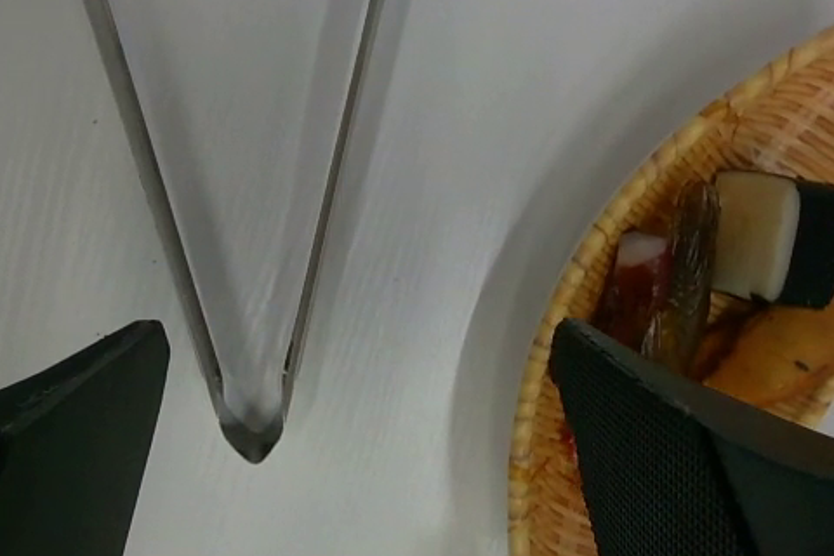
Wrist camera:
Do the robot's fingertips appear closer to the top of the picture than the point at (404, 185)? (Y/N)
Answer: N.
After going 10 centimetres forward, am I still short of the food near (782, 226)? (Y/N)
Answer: N.
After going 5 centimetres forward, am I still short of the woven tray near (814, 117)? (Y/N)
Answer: Y.
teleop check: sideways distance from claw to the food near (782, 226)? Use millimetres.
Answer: 131 millimetres right.
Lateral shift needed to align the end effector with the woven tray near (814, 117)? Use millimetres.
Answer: 158 millimetres right.
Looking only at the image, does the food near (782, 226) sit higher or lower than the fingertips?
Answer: Higher.
